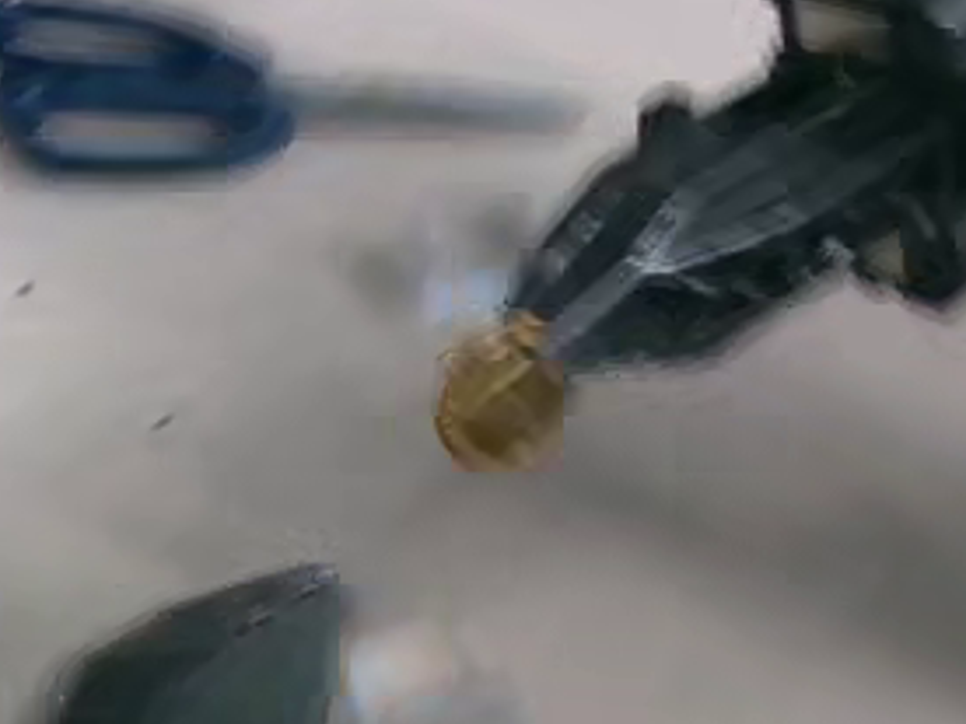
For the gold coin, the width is 1.7 centimetres.
